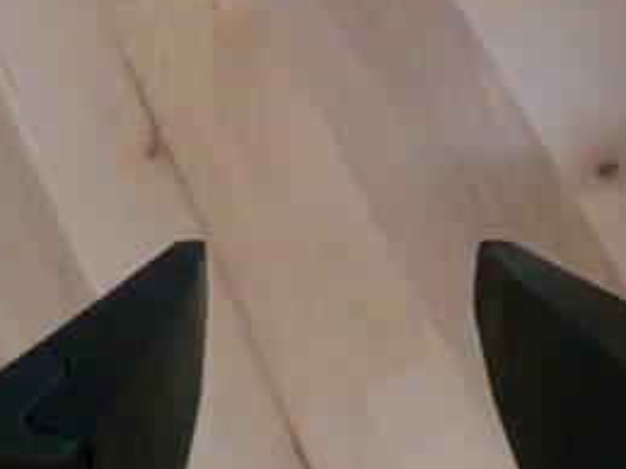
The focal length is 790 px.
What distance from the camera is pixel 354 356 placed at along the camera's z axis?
0.203 metres

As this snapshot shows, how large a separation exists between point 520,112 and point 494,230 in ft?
0.092

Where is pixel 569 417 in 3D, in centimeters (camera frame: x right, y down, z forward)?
(2.6, 1.8, 8.3)

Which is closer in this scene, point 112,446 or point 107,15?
point 112,446

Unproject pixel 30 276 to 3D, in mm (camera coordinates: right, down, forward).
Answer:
(-88, 13, 244)

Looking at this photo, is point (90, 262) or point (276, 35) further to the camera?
point (90, 262)

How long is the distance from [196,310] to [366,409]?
0.391 ft

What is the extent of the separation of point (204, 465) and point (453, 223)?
10.0 cm

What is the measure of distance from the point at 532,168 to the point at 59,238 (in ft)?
0.462

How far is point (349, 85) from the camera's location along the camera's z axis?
0.194 meters

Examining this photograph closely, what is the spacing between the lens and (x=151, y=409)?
77mm

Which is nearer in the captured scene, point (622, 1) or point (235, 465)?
point (622, 1)

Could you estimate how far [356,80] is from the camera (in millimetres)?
193

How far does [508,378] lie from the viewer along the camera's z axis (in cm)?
9.8

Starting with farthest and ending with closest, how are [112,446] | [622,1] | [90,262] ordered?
1. [90,262]
2. [622,1]
3. [112,446]

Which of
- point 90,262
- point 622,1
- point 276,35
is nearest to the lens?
point 622,1

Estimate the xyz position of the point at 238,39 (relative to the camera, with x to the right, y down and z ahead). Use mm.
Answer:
(-20, -52, 205)

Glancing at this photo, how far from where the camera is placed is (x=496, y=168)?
0.599 feet

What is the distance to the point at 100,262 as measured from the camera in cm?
23.2

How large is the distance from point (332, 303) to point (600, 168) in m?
0.073

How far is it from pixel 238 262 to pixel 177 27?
2.62 inches

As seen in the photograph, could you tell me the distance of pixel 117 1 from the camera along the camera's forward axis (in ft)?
0.717

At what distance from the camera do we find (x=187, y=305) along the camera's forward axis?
0.291 ft
